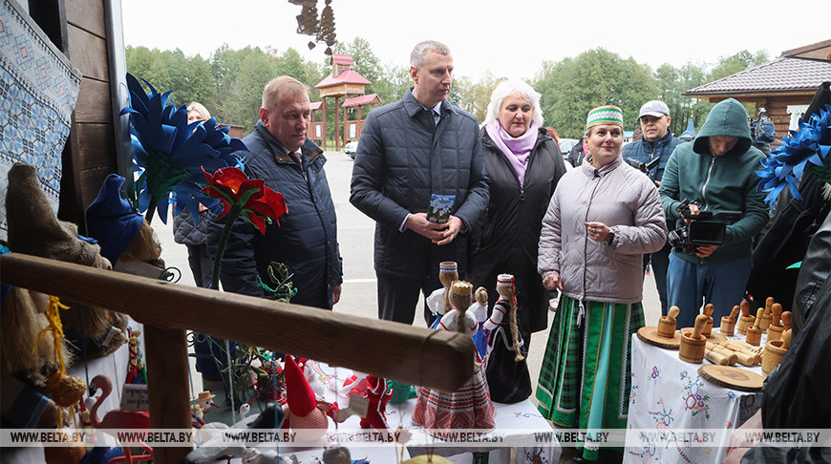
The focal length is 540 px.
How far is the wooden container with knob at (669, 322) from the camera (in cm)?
196.8
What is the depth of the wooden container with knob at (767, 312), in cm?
197.8
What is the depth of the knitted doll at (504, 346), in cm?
149.6
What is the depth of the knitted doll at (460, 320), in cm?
129.9
